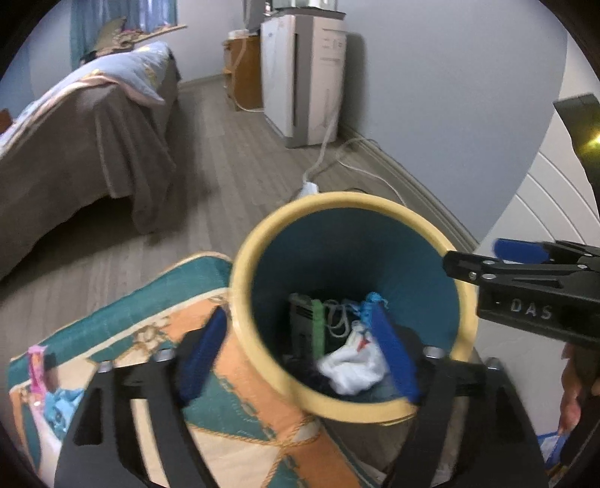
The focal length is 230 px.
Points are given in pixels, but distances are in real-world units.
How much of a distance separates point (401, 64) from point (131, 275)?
3.267 feet

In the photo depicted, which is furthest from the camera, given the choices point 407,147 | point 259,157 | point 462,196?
point 259,157

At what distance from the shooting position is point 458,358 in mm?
156

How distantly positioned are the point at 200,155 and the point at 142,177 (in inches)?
15.87

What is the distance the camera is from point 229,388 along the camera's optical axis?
0.536 ft

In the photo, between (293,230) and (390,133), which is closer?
(293,230)

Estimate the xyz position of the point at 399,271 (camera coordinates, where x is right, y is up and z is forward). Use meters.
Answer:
(0.147, -0.036, 0.320)

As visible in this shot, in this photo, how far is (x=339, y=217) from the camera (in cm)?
29.1

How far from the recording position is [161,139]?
2.139ft

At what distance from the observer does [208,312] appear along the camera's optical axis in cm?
20.6

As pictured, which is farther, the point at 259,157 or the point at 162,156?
the point at 259,157

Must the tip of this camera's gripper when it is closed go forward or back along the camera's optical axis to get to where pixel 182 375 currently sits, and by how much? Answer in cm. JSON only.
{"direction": "back", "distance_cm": 6.6}

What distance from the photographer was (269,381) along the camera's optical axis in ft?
0.487

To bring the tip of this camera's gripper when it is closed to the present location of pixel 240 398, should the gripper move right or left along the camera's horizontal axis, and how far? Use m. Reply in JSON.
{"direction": "left", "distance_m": 0.050}

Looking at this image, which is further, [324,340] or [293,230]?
[324,340]

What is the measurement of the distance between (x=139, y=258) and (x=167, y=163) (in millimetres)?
319

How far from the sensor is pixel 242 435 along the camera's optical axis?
5.40 inches

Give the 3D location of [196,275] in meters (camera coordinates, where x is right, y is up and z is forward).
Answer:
(-0.113, -0.030, 0.232)

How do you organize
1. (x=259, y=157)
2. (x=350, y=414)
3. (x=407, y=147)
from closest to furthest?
(x=350, y=414) → (x=407, y=147) → (x=259, y=157)

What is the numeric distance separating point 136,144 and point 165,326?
53.1 cm

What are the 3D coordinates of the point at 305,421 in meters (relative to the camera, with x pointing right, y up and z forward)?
(0.004, -0.144, 0.153)

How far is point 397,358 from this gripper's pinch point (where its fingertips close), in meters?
0.065

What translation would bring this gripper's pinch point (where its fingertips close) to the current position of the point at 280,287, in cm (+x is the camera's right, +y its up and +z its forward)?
(-2.7, -2.0, 18.5)

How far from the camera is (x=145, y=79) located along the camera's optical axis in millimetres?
431

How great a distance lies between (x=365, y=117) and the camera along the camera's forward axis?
0.773 metres

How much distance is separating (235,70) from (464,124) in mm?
1214

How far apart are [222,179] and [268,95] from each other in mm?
504
